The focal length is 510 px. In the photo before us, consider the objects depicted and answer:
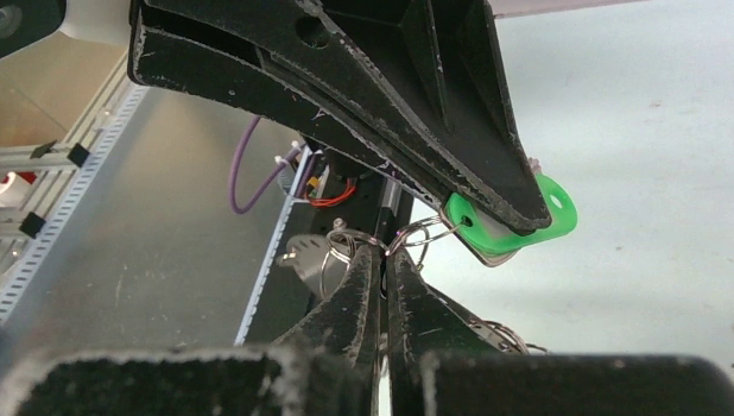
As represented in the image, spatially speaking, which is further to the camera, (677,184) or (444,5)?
(677,184)

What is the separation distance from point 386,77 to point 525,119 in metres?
0.439

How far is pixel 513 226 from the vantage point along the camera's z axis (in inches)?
5.43

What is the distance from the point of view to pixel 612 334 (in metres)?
0.398

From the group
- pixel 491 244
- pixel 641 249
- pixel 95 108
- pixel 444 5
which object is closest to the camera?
pixel 491 244

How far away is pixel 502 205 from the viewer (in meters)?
0.136

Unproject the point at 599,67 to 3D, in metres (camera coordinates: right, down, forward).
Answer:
(0.259, -0.157, 0.553)

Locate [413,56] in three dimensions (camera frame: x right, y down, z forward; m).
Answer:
(0.015, -0.046, 0.155)

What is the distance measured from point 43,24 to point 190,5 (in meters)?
0.055

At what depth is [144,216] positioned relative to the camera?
0.665m

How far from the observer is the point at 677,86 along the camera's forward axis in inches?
19.91

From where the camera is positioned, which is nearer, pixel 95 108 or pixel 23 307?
pixel 23 307

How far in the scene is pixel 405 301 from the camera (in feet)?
0.321

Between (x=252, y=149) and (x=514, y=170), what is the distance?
1.843ft

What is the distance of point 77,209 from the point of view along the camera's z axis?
0.721 m

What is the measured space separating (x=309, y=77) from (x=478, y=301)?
352 millimetres

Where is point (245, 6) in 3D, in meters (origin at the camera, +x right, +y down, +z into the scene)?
(-0.031, -0.051, 0.128)

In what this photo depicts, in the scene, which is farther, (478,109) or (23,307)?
(23,307)

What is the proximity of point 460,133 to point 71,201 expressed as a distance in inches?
28.96

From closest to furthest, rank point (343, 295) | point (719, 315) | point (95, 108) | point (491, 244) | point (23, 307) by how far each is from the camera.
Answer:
point (343, 295) → point (491, 244) → point (719, 315) → point (23, 307) → point (95, 108)

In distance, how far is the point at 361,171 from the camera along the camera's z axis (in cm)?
55.5

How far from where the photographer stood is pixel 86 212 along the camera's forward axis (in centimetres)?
71.3

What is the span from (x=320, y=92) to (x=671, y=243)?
1.291 feet
